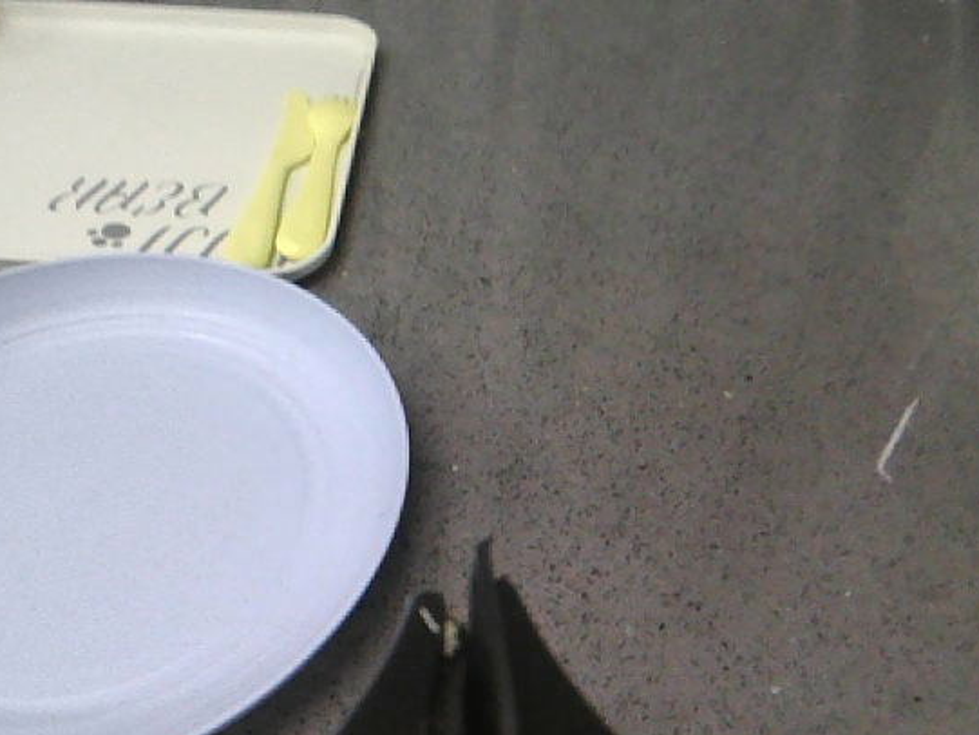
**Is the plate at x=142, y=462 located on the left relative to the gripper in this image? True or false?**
true

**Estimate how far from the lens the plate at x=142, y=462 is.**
34.0 centimeters

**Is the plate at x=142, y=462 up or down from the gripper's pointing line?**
down

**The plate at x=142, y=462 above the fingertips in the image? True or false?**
true

